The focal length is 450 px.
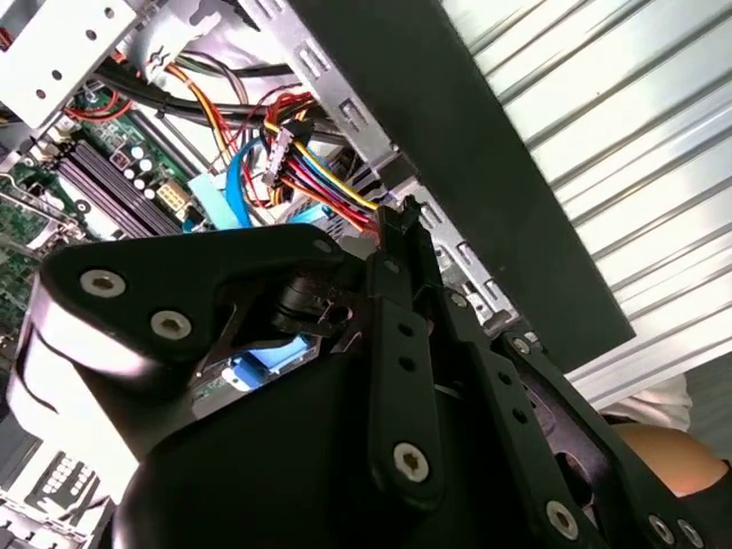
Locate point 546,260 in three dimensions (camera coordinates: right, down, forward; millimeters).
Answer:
(73, -5, 181)

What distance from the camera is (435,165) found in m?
0.162

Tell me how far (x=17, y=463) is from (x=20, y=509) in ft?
0.123

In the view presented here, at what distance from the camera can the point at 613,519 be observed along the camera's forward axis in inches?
3.30

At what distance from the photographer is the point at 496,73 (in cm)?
30.7

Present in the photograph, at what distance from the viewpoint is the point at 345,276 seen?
0.116 meters

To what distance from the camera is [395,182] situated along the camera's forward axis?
0.557 feet

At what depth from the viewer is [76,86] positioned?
0.520 ft

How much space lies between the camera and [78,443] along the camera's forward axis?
0.073 meters

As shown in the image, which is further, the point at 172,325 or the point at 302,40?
the point at 302,40

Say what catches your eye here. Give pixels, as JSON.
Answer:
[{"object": "coloured wires", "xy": [319, 176]}]

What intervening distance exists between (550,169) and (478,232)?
203mm

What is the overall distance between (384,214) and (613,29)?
0.252m

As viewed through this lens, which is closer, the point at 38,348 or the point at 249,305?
the point at 38,348

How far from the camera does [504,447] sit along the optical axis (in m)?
0.075

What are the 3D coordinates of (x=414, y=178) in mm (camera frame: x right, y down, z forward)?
(19, -35, 168)

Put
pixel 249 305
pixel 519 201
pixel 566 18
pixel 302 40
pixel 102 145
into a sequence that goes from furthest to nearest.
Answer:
pixel 102 145 > pixel 566 18 > pixel 519 201 > pixel 302 40 > pixel 249 305

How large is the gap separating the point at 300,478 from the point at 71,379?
3.8cm
